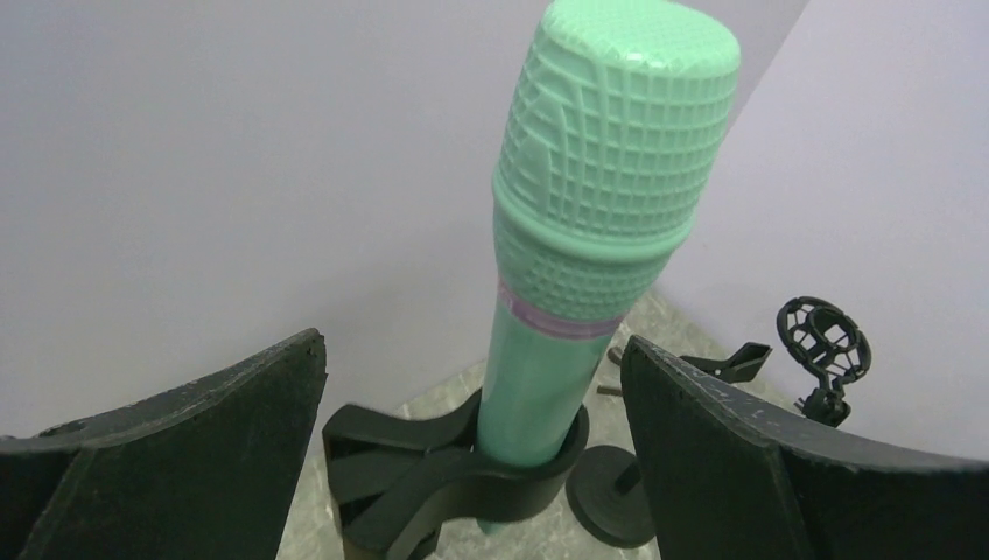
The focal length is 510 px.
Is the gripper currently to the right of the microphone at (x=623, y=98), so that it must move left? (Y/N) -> N
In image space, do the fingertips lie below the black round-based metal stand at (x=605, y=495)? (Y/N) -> N
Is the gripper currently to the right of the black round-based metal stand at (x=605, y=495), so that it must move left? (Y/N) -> N
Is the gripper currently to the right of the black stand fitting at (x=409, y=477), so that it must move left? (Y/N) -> Y
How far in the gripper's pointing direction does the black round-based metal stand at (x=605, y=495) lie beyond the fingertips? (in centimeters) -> 8.0 centimeters
